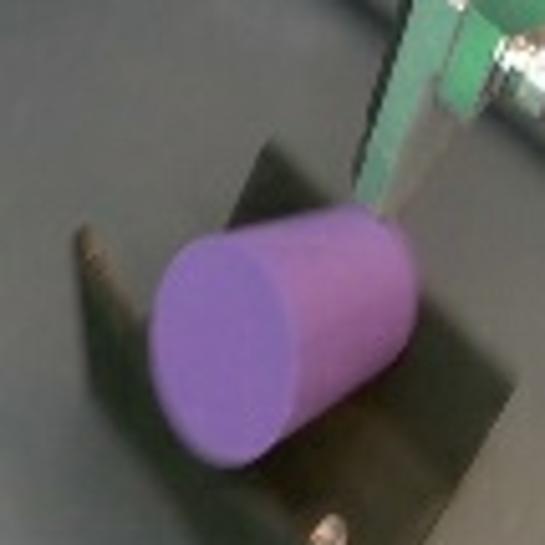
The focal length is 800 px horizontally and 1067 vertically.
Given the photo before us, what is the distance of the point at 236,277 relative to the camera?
0.23 meters

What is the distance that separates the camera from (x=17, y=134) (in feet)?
1.24

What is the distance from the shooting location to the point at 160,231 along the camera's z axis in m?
0.36

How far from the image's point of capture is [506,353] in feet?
1.16

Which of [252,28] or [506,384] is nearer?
[506,384]

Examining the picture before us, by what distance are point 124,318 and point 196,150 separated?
133mm

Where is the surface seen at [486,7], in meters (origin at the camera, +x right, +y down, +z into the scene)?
(0.027, -0.025, 0.103)

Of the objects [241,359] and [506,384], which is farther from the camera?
[506,384]

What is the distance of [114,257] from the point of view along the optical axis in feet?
1.15

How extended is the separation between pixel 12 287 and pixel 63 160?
0.193 feet

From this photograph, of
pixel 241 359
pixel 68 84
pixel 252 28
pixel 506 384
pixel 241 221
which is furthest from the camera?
pixel 252 28

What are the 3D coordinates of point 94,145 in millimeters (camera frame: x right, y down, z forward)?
(-87, -46, 379)

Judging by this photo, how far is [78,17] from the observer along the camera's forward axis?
41.9 cm

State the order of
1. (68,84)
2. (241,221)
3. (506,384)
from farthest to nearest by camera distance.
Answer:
(68,84) → (241,221) → (506,384)

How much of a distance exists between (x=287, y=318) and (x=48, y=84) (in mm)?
220

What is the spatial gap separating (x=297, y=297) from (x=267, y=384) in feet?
0.07

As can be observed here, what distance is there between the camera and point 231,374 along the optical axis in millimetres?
236

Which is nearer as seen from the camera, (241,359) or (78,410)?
(241,359)

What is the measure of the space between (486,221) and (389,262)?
0.11 meters

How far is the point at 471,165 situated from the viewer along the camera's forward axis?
40.0cm

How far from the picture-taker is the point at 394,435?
1.056 feet

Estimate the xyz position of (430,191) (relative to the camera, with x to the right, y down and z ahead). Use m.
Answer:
(0.073, -0.030, 0.390)

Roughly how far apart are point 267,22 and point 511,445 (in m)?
0.20
